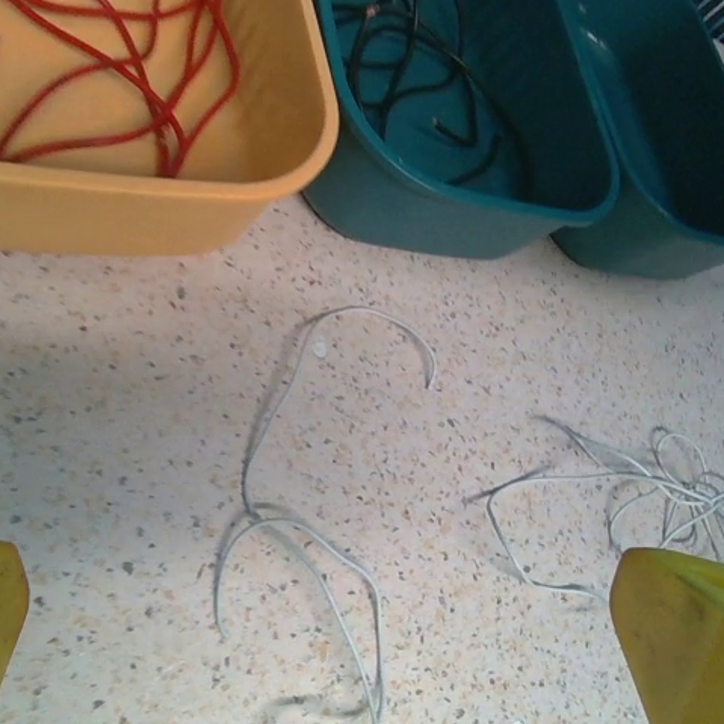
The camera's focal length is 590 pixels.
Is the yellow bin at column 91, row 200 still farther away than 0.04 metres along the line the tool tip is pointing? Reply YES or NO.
YES.

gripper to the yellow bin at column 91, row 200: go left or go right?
Left.

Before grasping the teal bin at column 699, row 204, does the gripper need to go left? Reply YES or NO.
NO.

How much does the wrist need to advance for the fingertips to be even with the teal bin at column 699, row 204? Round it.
0.35 metres.

